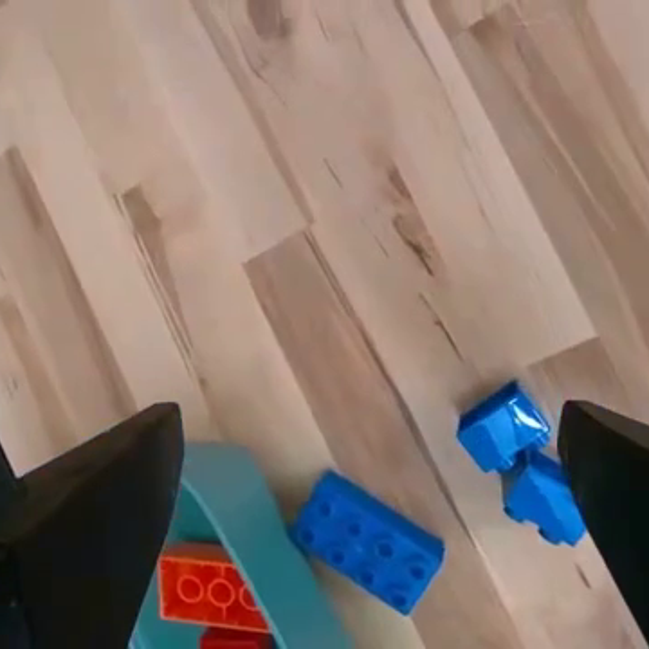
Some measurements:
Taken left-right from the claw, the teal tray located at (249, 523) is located 4 cm left.
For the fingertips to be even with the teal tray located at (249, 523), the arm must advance 11 cm.
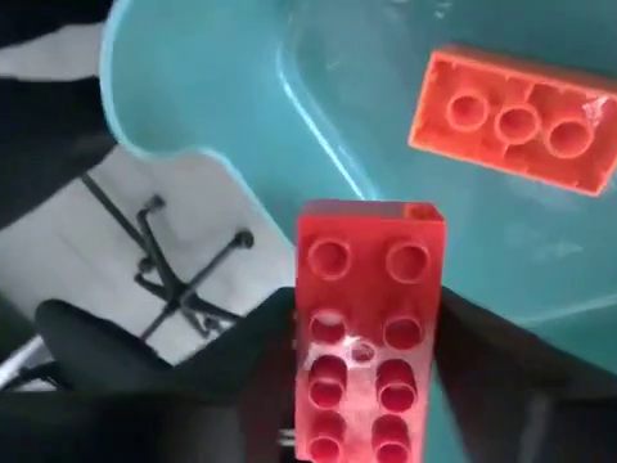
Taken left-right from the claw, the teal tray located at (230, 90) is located 5 cm left.
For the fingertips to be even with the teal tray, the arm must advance 7 cm.
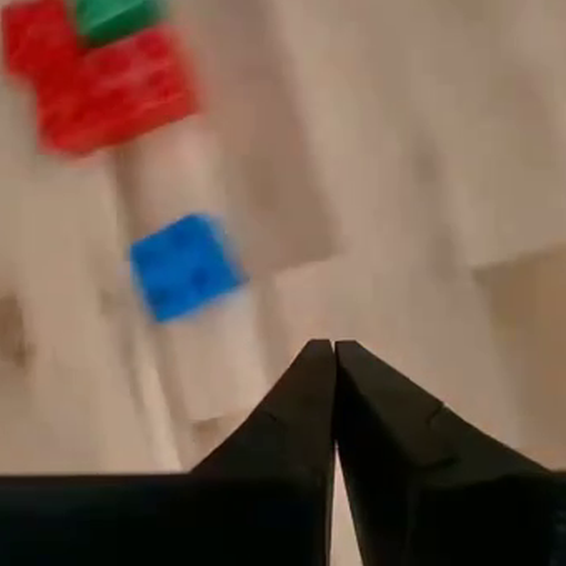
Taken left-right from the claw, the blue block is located 5 cm left.
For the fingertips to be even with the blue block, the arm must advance 10 cm.
